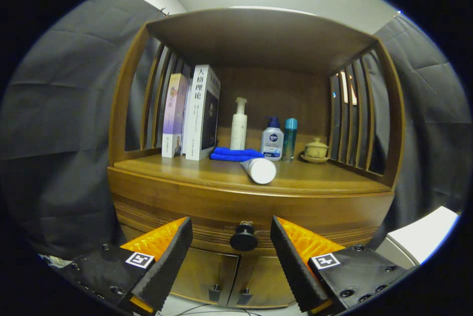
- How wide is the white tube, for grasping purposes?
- approximately 3.8 centimeters
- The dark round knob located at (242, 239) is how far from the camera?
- approximately 16.9 centimeters
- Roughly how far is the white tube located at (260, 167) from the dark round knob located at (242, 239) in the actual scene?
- approximately 11.3 centimeters
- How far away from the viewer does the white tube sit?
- approximately 22.8 centimeters
